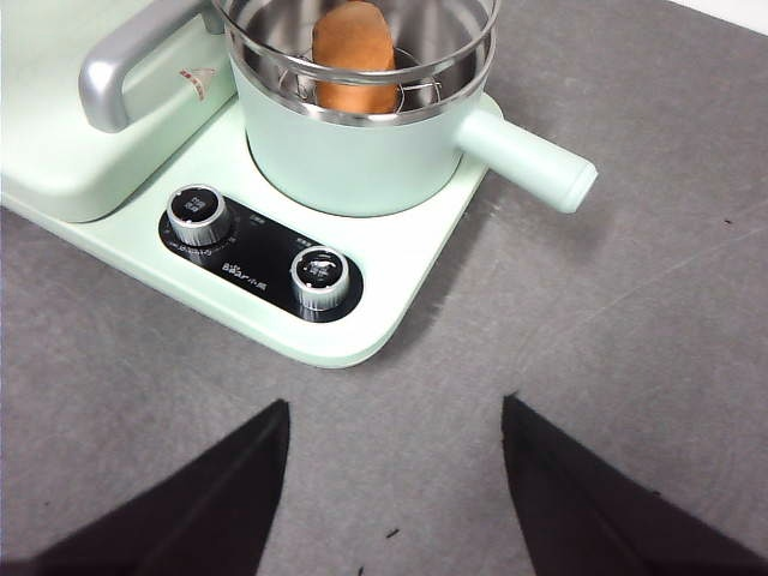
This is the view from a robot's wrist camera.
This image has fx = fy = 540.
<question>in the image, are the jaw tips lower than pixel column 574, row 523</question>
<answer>no</answer>
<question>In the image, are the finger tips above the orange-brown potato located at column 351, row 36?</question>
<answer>no</answer>
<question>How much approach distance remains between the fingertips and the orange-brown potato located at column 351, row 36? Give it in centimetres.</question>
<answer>~23.8 centimetres</answer>
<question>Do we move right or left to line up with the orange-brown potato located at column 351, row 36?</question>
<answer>left</answer>
